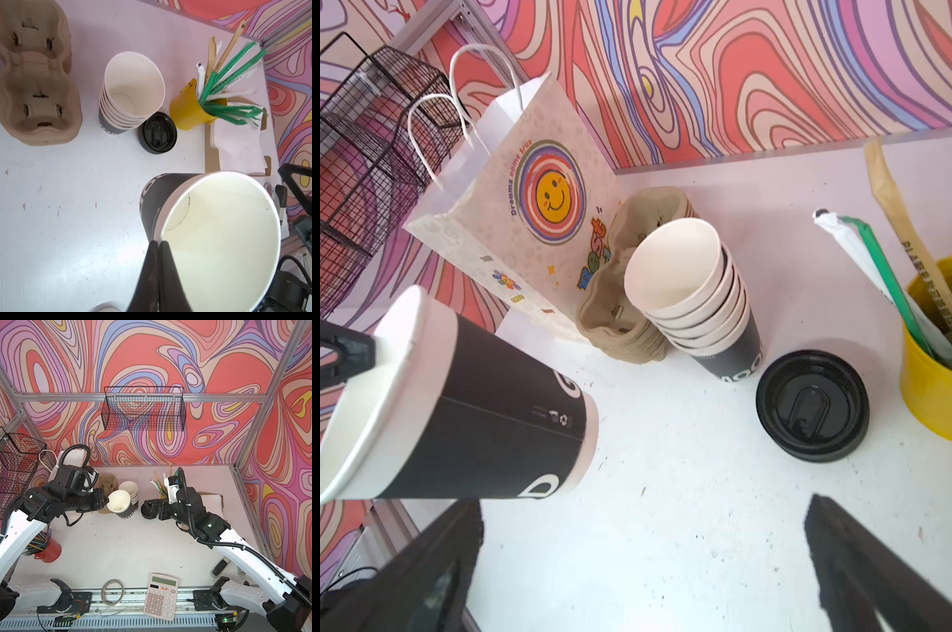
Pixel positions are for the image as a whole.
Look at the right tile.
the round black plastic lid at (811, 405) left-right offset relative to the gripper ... 15.5 centimeters right
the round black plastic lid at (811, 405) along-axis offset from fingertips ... 19.7 centimeters
